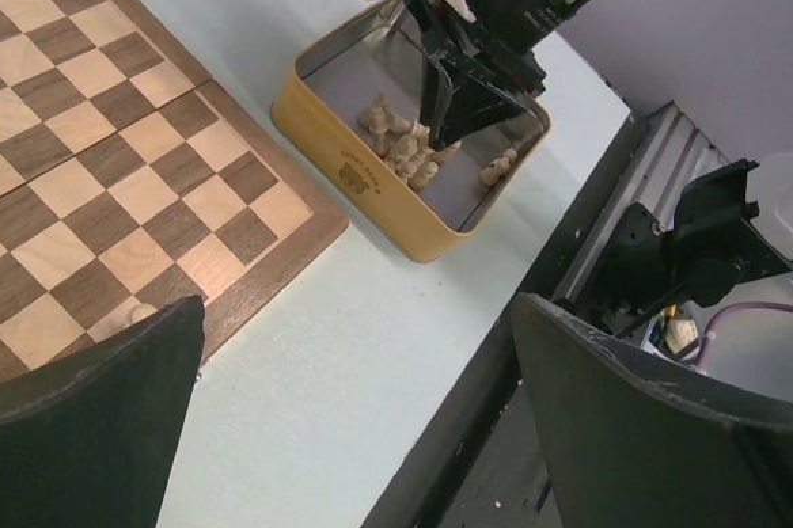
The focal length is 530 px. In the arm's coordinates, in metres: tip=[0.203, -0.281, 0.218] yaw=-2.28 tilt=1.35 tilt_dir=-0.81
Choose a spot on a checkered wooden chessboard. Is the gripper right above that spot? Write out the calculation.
Checkered wooden chessboard: at (101, 182)
Spot straight below the gripper: (223, 397)
Error right in the picture: about -0.091 m
Error up in the picture: about 0.115 m
Picture right, in the arm's axes = (cos(yaw), sin(yaw)) = (cos(-2.28), sin(-2.28)) = (-0.651, -0.759)
Picture up, in the arm's axes = (-sin(yaw), cos(yaw)) = (0.759, -0.651)
Move = error right * picture right + error up * picture up = -0.091 * (-0.651, -0.759) + 0.115 * (0.759, -0.651) = (0.147, -0.006) m
Goal = tip + move = (0.203, -0.281) + (0.147, -0.006) = (0.350, -0.287) m
Length of the move = sqrt(0.147^2 + (-0.006)^2) = 0.147 m
Lined up (within 0.02 m)? 0.147 >= 0.02, so no
